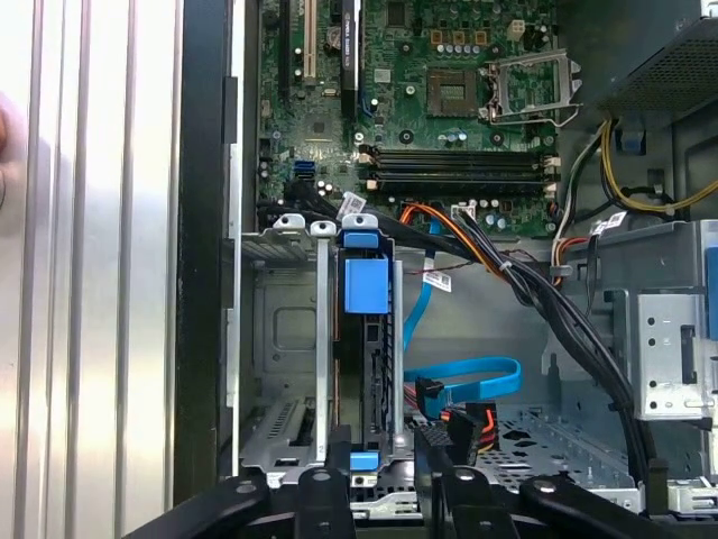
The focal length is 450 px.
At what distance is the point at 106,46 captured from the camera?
1.243 feet

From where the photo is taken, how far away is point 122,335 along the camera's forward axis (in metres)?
0.36

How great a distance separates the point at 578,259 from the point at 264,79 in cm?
28.3

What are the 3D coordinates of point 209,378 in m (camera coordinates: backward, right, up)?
(-0.195, -0.065, -0.045)

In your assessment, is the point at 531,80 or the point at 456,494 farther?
the point at 531,80

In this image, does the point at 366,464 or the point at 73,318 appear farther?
the point at 73,318

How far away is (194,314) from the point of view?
0.20 m

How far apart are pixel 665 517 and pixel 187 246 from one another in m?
0.25

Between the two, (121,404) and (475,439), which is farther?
(121,404)

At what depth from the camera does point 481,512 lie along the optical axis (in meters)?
0.09

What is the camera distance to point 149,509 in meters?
0.36

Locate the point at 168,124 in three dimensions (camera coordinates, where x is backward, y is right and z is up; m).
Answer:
(-0.376, -0.160, 0.130)

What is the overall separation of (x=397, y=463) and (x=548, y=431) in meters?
0.14

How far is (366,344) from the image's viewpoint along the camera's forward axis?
0.721 feet

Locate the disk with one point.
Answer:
[366,283]

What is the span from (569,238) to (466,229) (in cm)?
9.2

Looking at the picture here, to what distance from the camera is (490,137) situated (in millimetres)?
365

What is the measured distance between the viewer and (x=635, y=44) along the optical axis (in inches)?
10.95
